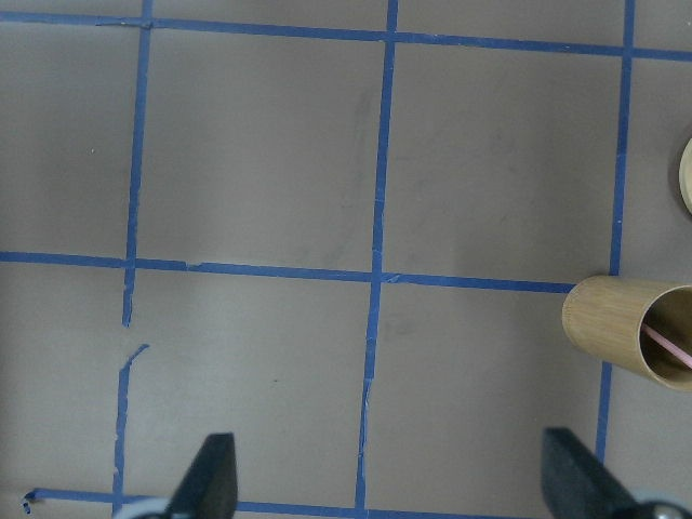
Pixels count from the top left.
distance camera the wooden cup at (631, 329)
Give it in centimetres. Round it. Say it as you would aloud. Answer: thirty-eight centimetres
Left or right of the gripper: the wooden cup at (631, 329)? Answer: right
